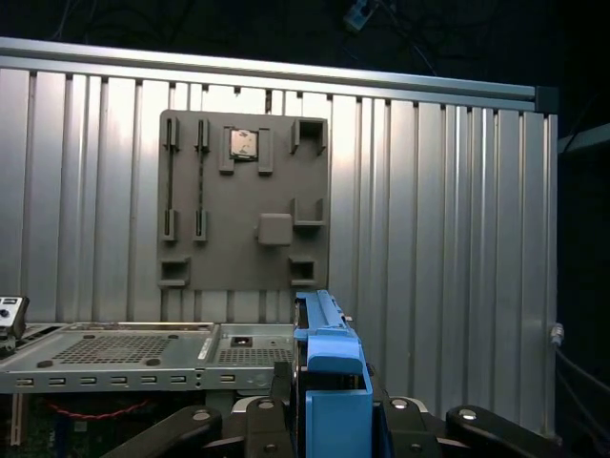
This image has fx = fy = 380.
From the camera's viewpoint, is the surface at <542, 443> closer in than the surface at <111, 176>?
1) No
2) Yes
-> 2
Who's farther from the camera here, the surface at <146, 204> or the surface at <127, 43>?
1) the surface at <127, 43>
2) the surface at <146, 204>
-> 1
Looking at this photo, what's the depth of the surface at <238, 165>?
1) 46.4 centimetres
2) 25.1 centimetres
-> 1
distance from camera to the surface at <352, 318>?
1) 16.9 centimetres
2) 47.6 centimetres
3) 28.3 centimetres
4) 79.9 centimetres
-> 2
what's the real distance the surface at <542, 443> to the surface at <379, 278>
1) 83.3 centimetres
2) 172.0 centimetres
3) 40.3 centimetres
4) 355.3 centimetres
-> 3
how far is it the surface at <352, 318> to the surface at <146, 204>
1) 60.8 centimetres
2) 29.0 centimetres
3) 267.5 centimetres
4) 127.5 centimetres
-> 2
